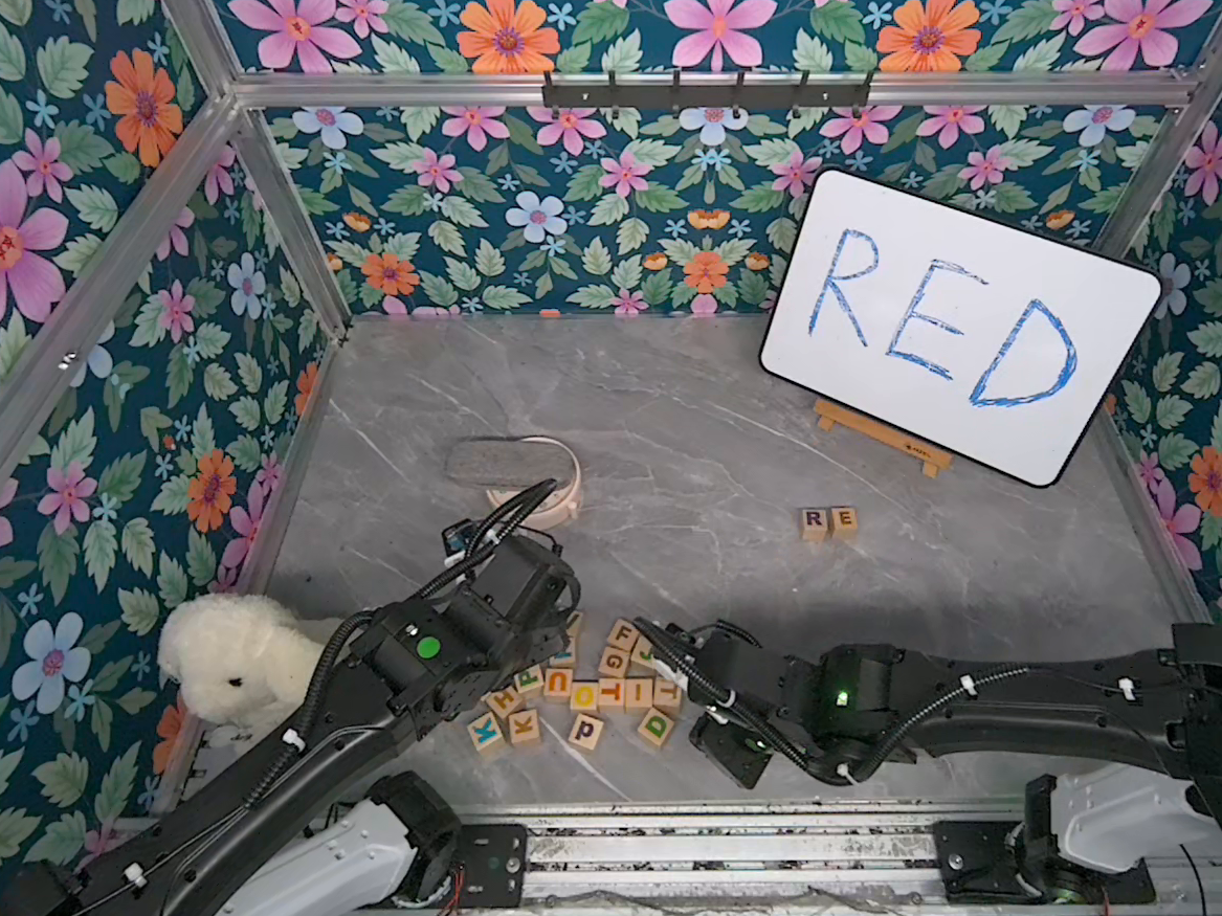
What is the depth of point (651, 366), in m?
1.17
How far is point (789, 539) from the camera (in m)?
0.99
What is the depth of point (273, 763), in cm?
46.0
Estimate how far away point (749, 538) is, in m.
0.99
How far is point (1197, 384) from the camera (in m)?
0.99
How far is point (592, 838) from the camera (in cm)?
77.9
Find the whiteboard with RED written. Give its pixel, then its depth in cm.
(999, 347), 93.6 cm
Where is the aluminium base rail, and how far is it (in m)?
(632, 863), 0.764 m
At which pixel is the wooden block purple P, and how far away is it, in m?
(585, 733), 0.810 m
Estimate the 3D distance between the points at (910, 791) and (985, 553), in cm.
30.8
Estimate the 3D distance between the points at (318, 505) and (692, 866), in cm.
64.0
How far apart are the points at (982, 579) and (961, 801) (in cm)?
25.7
